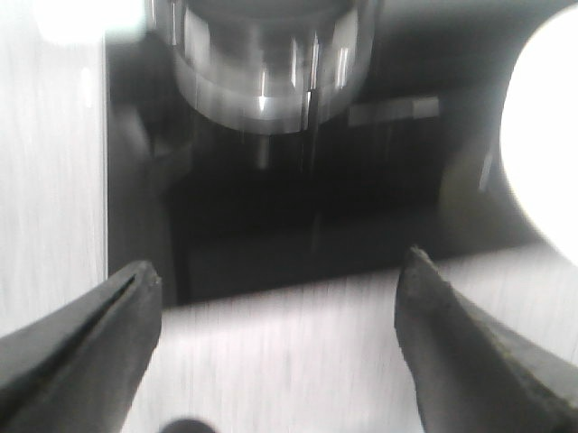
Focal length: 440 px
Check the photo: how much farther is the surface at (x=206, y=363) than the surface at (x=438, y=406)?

183 mm

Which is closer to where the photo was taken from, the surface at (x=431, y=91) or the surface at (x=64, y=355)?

the surface at (x=64, y=355)

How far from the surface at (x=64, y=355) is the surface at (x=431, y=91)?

350 mm

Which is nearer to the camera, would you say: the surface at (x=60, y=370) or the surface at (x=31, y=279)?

the surface at (x=60, y=370)

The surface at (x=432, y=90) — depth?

365 mm

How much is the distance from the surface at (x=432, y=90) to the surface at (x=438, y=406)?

315 mm

